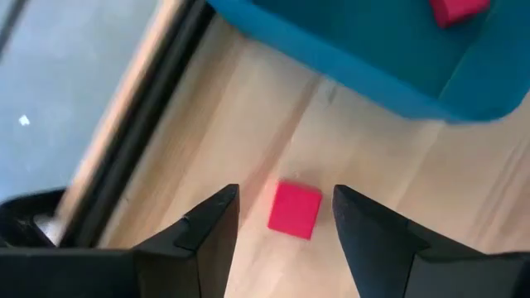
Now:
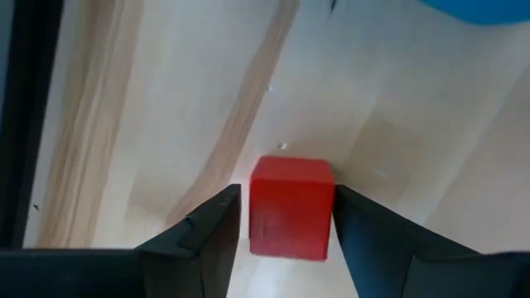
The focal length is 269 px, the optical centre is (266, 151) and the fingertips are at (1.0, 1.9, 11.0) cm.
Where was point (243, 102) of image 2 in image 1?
[275, 145]
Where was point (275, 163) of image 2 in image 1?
[292, 181]
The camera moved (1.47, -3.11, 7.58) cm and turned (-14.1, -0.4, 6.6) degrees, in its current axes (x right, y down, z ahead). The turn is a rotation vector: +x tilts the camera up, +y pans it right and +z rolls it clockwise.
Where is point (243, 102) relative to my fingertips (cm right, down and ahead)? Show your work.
Same point in image 1: (275, 145)
Lens distortion: small
Without the rotation = (275, 145) rotated by (14.1, 0.4, -6.6) degrees = (273, 76)
Disparity in x = 273 − 243 = 30 px
Pixels from centre = 273 − 266 = 7 px
Depth = (focal length × move right − pixels from centre × move ahead) ÷ disparity = (269 × 1.47 − 7 × 7.58) ÷ 30 = (395.43 − 53.06) ÷ 30 = 342.37 ÷ 30 = 11.4 cm
Right of the camera = (x − centre x) × depth ÷ focal length = (243 − 266) × 11.4 ÷ 269 = -1.0 cm
Down from the camera = (y − centre y) × depth ÷ focal length = (102 − 151) × 11.4 ÷ 269 = -2.1 cm
From the fingertips = (right, down, depth) − fingertips = (-1.0, -2.1, 11.4) − (1.0, 1.9, 11.0) = (-2.0, -4.0, 0.4) cm
Between the fingers? no
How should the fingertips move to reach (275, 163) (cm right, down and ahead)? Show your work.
Same point in image 1: (292, 181)
Lens distortion: small
Without the rotation = (292, 181) rotated by (14.1, 0.4, -6.6) degrees = (293, 111)
Disparity in y = 111 − 163 = -52 px
Pixels from centre = 111 − 151 = -40 px
Depth = (focal length × move down − pixels from centre × move ahead) ÷ disparity = (269 × (-3.11) − (-40) × 7.58) ÷ (-52) = (-836.59 − (-303.2)) ÷ (-52) = -533.39 ÷ (-52) = 10.3 cm
Right of the camera = (x − centre x) × depth ÷ focal length = (275 − 266) × 10.3 ÷ 269 = 0.3 cm
Down from the camera = (y − centre y) × depth ÷ focal length = (163 − 151) × 10.3 ÷ 269 = 0.5 cm
From the fingertips = (right, down, depth) − fingertips = (0.3, 0.5, 10.3) − (1.0, 1.9, 11.0) = (-0.7, -1.4, -0.7) cm
Between the fingers? maybe
